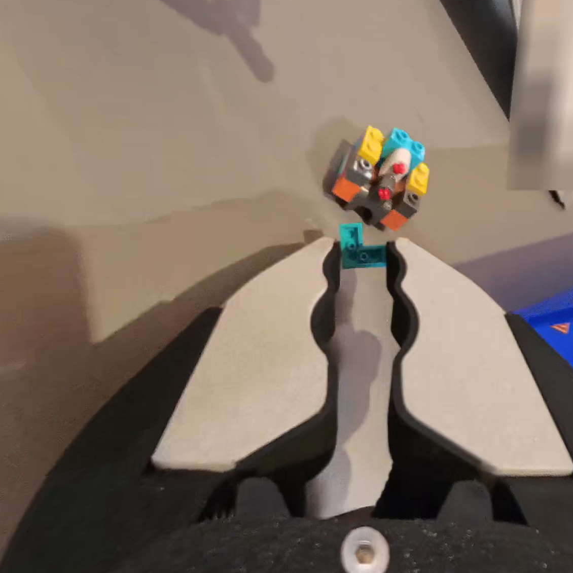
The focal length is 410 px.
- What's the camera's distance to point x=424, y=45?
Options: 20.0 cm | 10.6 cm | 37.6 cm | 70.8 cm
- 20.0 cm
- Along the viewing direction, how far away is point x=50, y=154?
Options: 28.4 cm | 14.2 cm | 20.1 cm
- 14.2 cm
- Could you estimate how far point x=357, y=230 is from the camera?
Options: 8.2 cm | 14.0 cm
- 14.0 cm
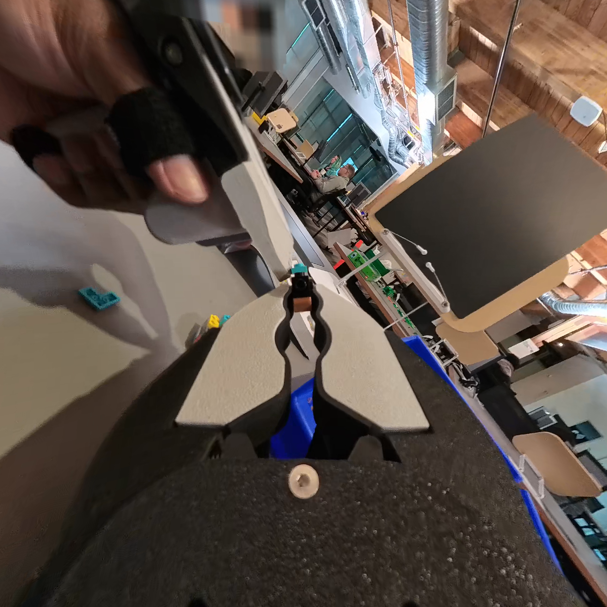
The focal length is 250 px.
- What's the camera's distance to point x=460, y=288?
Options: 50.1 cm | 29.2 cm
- 50.1 cm
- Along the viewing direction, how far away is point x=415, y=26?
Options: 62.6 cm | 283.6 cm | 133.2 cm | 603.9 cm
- 283.6 cm
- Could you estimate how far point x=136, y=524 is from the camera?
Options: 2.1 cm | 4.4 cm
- 4.4 cm
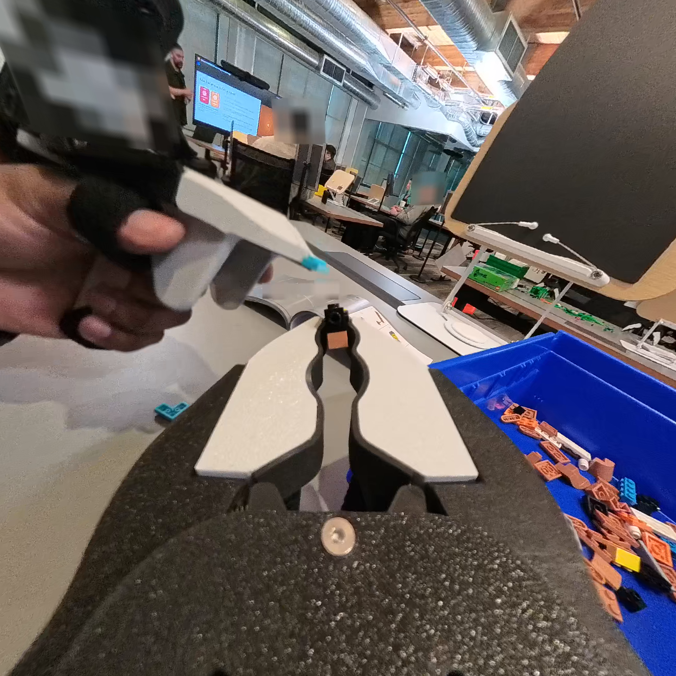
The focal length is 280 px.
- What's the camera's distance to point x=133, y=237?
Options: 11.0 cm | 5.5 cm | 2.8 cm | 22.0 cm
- 11.0 cm
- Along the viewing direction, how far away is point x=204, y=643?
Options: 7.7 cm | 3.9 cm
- 3.9 cm
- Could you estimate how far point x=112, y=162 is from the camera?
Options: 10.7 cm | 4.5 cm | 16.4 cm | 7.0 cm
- 10.7 cm
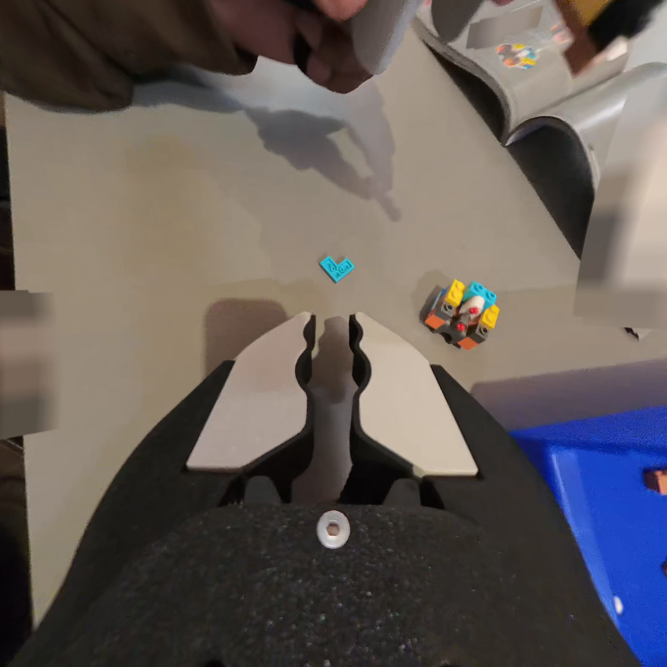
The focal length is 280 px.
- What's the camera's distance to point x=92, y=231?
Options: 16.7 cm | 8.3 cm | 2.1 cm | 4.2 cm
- 16.7 cm
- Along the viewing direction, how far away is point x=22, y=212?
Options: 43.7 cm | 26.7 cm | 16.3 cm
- 16.3 cm
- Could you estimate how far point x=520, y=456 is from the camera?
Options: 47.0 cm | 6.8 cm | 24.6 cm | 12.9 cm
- 6.8 cm
